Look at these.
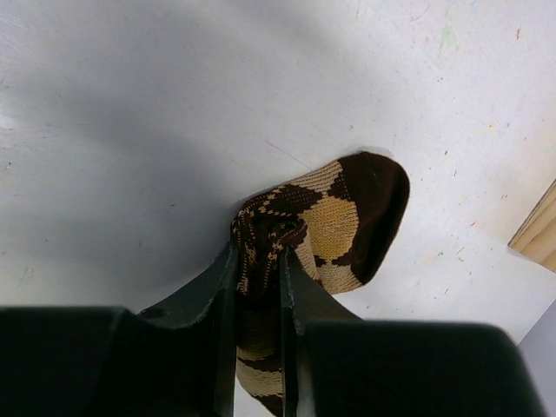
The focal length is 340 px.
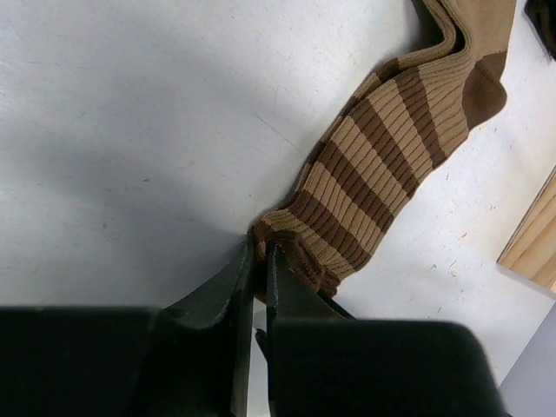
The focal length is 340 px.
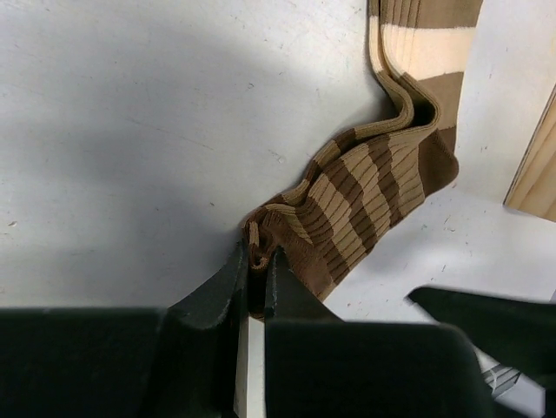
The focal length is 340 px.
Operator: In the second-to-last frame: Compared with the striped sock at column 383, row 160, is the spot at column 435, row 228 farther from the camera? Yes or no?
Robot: yes
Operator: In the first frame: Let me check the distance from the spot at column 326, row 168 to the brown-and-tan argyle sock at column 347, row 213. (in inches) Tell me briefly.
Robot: 0.9 in or so.
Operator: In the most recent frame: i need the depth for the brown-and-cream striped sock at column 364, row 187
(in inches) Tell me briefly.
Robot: Close to 6.8 in.
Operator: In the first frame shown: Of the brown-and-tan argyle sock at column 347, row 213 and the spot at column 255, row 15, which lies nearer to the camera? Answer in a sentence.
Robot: Pretty sure it's the spot at column 255, row 15.
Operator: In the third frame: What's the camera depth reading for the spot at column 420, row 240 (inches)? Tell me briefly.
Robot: Estimated at 9.7 in.
